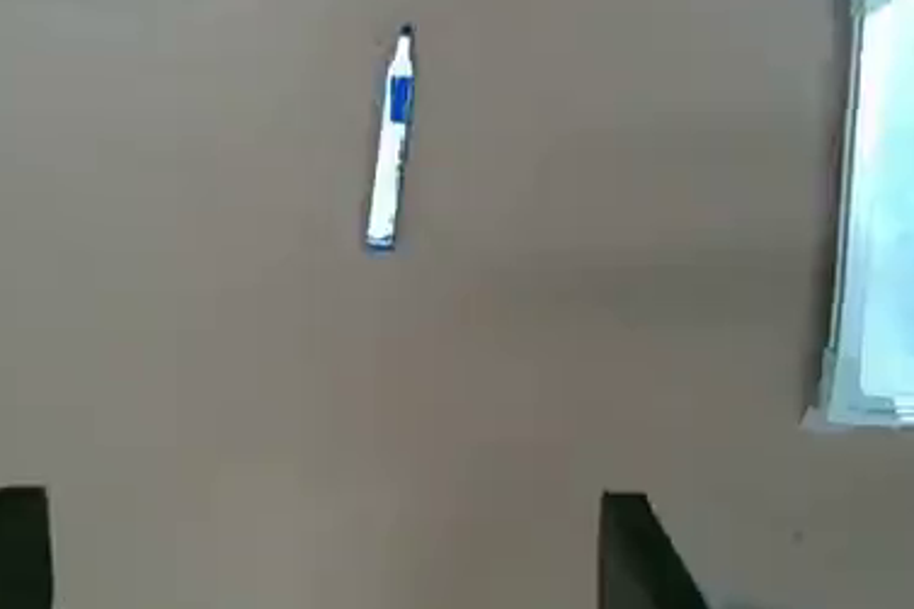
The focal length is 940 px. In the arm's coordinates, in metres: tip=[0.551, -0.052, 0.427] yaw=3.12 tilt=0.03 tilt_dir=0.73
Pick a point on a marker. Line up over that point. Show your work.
Marker: pixel (389, 141)
Where the gripper would land: (393, 180)
Gap right in the picture ≈ -0.003 m
Gap up in the picture ≈ 0.024 m
Picture right, in the arm's axes = (cos(yaw), sin(yaw)) = (cos(3.12), sin(3.12)) = (-1.000, 0.022)
Picture up, in the arm's axes = (-sin(yaw), cos(yaw)) = (-0.022, -1.000)
Move = gap right * picture right + gap up * picture up = -0.003 * (-1.000, 0.022) + 0.024 * (-0.022, -1.000) = (0.002, -0.024) m
Goal = tip + move = (0.551, -0.052) + (0.002, -0.024) = (0.553, -0.076) m
Length of the move = sqrt(0.002^2 + (-0.024)^2) = 0.024 m
Already lined up (within 0.02 m)? 0.024 >= 0.02, so no
